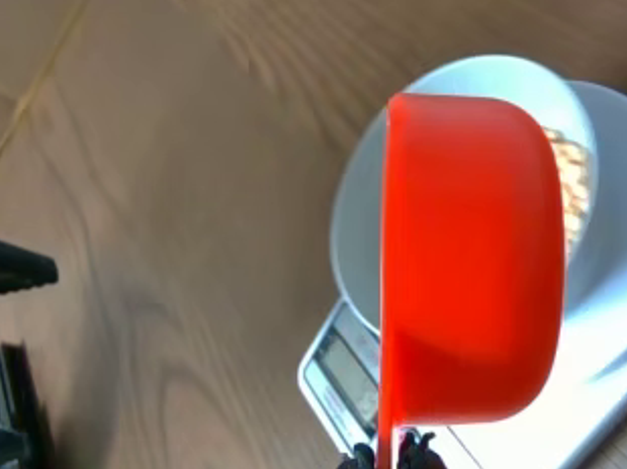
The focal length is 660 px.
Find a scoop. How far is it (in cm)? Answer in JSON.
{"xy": [470, 174], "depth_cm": 9.6}
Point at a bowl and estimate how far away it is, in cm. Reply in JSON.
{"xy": [506, 77], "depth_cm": 25.8}
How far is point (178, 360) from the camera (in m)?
0.492
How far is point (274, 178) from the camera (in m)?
0.473
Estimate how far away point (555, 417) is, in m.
0.267
